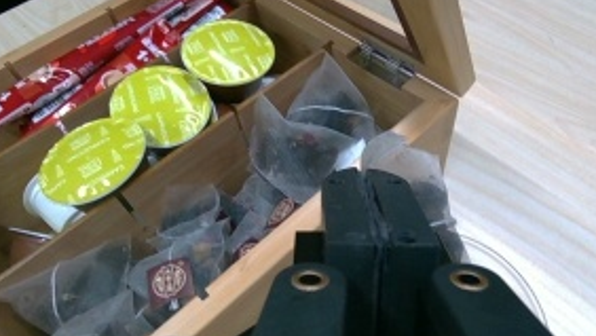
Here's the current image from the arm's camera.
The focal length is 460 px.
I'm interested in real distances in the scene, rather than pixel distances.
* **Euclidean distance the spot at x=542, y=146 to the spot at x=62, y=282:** 0.282 m
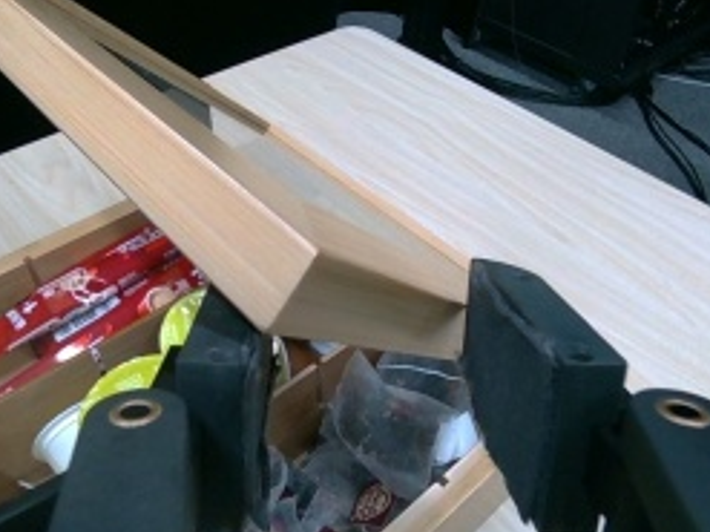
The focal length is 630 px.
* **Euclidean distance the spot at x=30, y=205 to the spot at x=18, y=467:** 0.230 m
